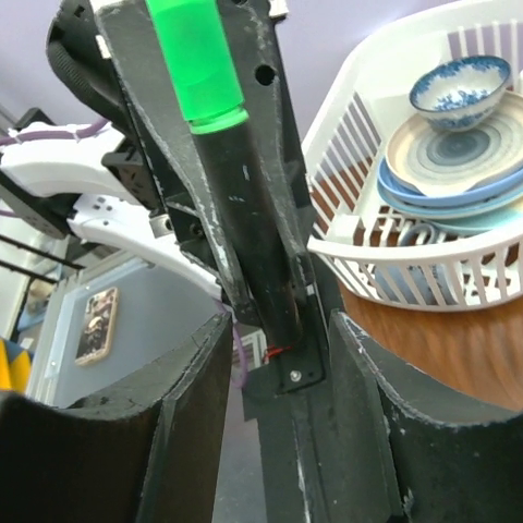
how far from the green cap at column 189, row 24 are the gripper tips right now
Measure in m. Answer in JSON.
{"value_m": 0.093}

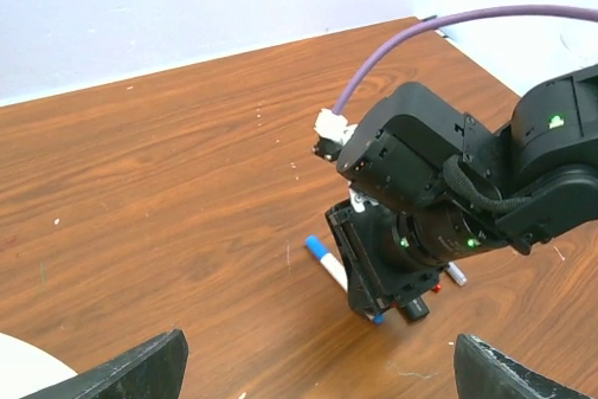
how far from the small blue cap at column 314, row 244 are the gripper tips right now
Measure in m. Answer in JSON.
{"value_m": 0.364}

